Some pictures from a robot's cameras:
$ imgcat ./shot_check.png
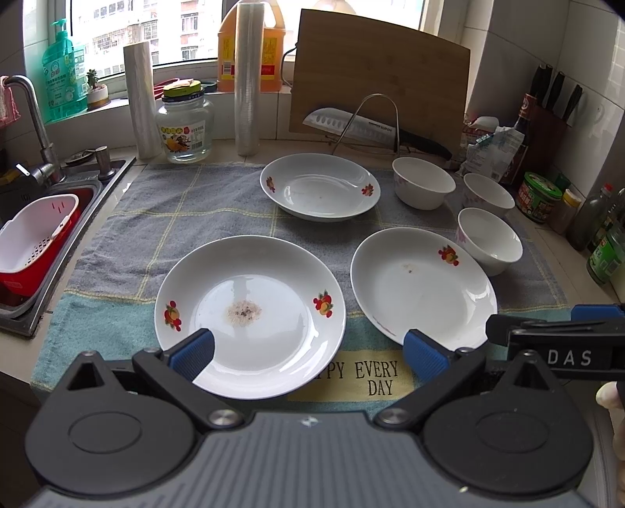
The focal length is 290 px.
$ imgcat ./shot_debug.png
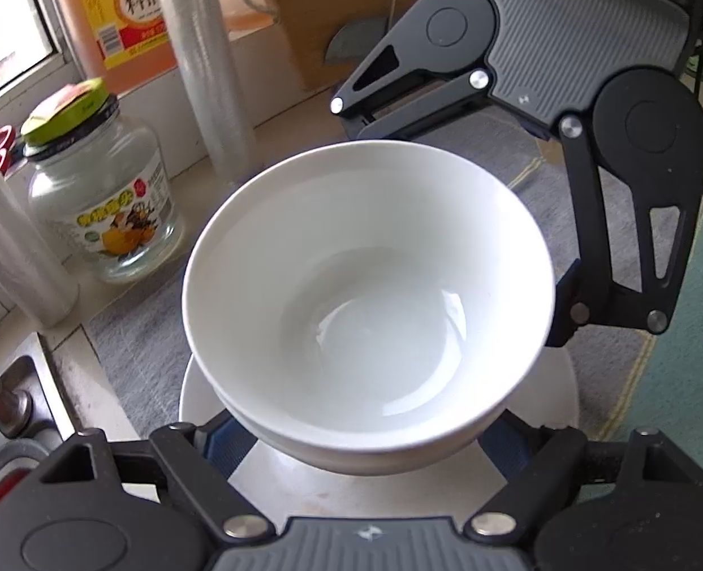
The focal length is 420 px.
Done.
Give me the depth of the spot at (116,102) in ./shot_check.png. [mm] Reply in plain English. Maybe 514 mm.
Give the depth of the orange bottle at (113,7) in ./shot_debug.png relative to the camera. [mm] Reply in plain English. It's roughly 273 mm from the lens.
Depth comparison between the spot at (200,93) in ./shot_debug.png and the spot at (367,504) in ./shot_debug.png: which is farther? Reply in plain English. That's the spot at (200,93) in ./shot_debug.png.
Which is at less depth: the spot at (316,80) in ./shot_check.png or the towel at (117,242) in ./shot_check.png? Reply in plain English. The towel at (117,242) in ./shot_check.png is closer to the camera.
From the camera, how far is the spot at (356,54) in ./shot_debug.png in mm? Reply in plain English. That's 382 mm.
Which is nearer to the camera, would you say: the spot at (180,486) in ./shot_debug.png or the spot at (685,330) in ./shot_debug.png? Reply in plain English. That would be the spot at (180,486) in ./shot_debug.png.
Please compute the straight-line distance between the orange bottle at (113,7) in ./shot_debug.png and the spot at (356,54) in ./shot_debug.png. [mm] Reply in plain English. Somewhere around 245 mm.
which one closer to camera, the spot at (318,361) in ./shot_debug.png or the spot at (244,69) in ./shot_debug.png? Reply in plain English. It looks like the spot at (318,361) in ./shot_debug.png is nearer.
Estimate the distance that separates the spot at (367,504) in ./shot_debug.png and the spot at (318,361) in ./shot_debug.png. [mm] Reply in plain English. That's roughly 89 mm.
